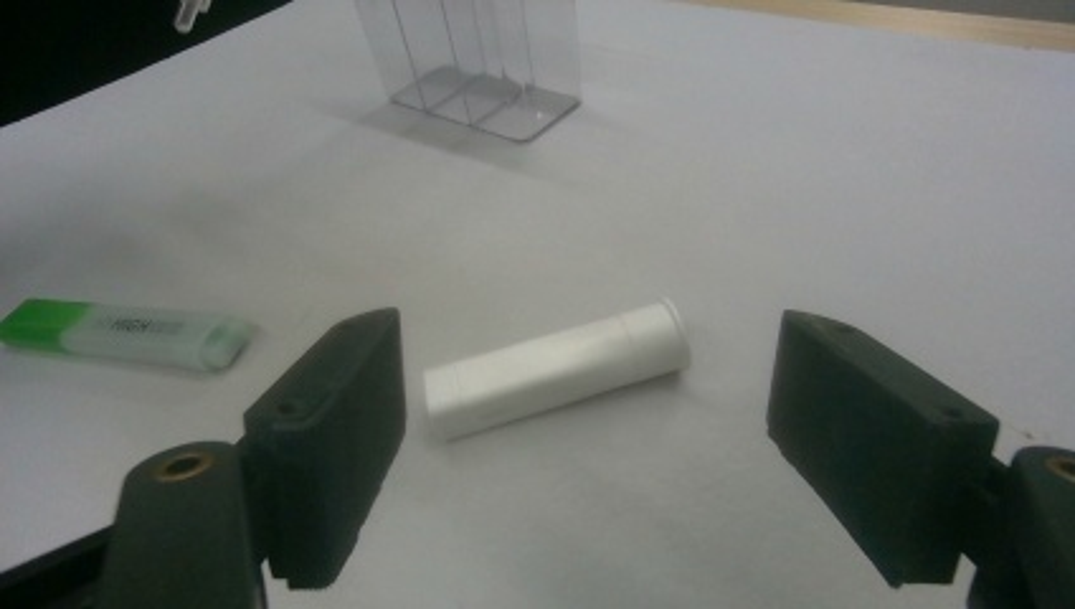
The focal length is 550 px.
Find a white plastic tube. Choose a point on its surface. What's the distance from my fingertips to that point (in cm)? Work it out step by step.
Where the fingertips would meet: at (580, 337), depth ≈ 11.2 cm
White plastic tube: at (503, 386), depth ≈ 18.1 cm
Forward = object depth - fingertip depth = 18.1 - 11.2 = 6.9 cm
Right of the fingertips ≈ -2.0 cm
Down from the fingertips ≈ 2.0 cm
Straight-line distance = sqrt(forward^2 + right^2 + down^2) = sqrt(6.9^2 + (-2.0)^2 + 2.0^2) = 7.5 cm
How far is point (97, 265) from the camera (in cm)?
29.1
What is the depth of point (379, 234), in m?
0.278
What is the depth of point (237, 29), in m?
0.514
